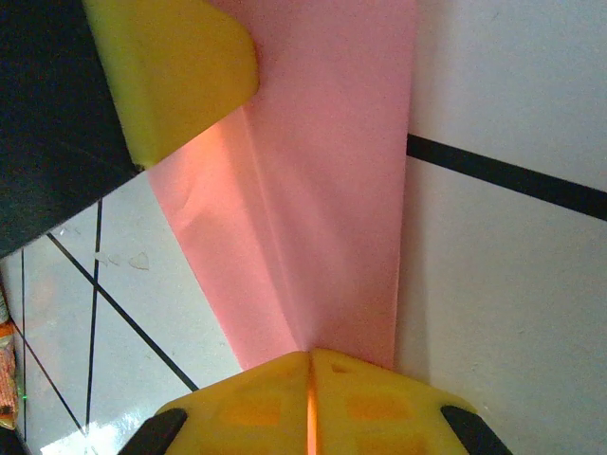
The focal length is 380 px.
**Let me know the depth of the spot at pixel <196, 117>. (in m)**
0.072 m

**Guess how far the spot at pixel <364, 175> is from the lens. (in m)**
0.079 m

**what depth is the spot at pixel <369, 373> at
(in m)**
0.075 m

**Where along the depth axis is the spot at pixel <547, 441>, counting from the camera? (in m)**
0.064 m

